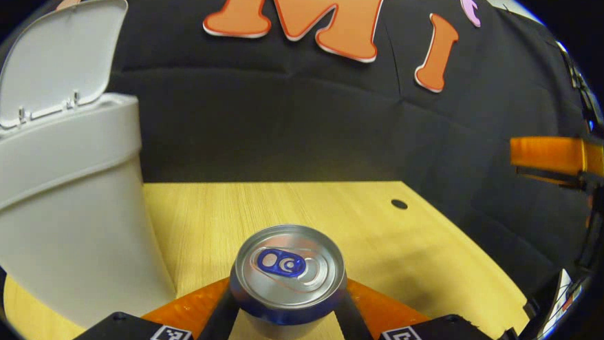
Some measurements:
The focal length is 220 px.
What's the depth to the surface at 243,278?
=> 3.7 inches.
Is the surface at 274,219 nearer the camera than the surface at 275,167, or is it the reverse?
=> The surface at 274,219.
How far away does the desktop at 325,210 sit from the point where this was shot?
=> 21.4 inches.
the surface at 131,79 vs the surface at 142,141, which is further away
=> The surface at 142,141.
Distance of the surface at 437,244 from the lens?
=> 19.0 inches.
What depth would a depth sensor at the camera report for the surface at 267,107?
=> 17.7 inches.
